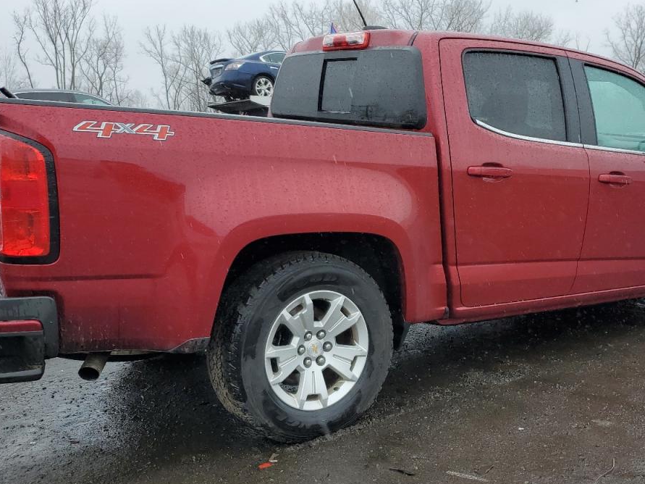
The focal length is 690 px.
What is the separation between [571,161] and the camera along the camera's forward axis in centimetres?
387

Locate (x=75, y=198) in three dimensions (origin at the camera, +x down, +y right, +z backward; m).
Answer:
(-0.16, -0.91, -2.65)

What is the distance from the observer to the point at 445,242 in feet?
11.4

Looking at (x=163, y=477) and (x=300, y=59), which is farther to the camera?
(x=300, y=59)

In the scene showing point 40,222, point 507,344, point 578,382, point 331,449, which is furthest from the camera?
point 507,344

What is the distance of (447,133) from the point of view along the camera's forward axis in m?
3.47

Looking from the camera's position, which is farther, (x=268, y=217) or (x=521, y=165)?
(x=521, y=165)

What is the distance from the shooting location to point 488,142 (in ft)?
11.8

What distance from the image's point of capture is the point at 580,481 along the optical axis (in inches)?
109

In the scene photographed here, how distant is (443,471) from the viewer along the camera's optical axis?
2.91 m

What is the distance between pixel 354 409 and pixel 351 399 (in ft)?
0.18

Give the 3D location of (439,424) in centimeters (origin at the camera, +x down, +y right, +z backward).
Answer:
(91, 58, -340)

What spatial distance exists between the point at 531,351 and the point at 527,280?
0.93 meters

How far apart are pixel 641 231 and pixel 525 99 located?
47.5 inches

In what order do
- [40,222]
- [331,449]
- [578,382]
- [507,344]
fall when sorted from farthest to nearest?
[507,344], [578,382], [331,449], [40,222]

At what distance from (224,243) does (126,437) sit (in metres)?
1.26

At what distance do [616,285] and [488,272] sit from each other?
115 cm

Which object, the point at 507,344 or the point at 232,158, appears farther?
the point at 507,344

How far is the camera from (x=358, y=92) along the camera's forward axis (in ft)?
12.7

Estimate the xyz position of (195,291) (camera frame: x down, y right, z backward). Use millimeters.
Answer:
(201, -511, -2855)

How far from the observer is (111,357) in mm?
3058

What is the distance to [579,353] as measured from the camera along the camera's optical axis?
4421 millimetres

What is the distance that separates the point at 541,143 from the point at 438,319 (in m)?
1.16
